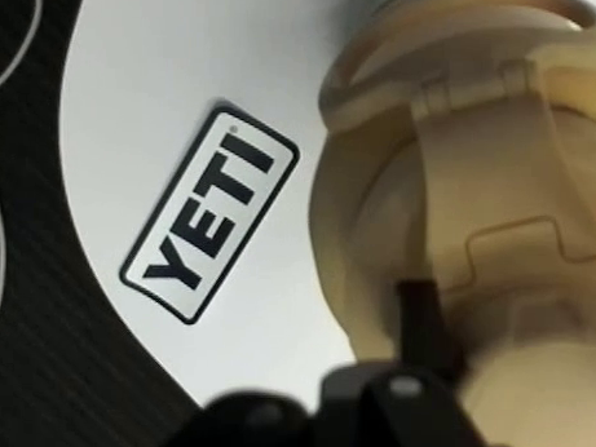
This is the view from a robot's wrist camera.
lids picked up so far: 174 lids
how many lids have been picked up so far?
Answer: 174 lids
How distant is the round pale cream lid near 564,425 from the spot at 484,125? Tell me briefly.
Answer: ~2.4 in
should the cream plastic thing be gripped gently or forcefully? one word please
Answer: gently
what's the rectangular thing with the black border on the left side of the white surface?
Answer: a yeti logo label
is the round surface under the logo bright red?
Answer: no, it's white.
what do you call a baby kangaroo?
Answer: a baby kangaroo is called a joey.
